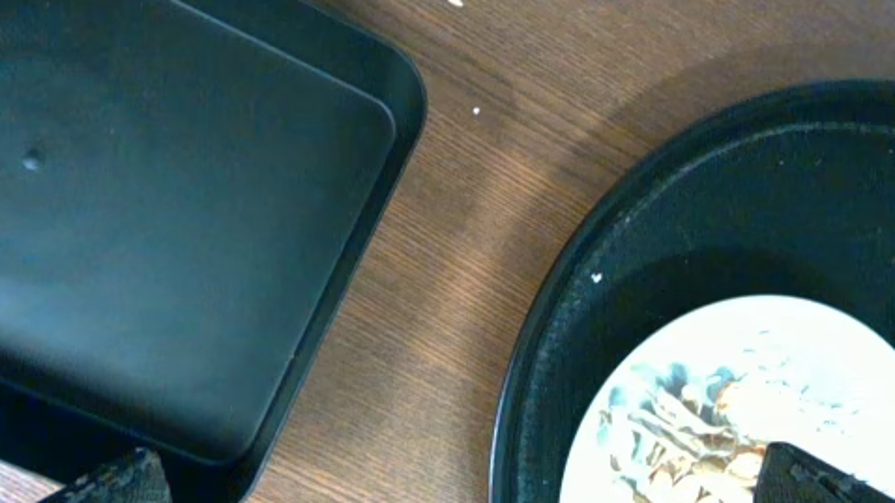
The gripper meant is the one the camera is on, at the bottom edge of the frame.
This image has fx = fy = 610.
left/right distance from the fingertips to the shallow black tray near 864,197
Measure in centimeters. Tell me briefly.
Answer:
19.4 centimetres to the right or so.
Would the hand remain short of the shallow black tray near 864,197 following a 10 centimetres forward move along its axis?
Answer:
Yes
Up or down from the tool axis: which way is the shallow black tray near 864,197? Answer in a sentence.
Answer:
Move down.
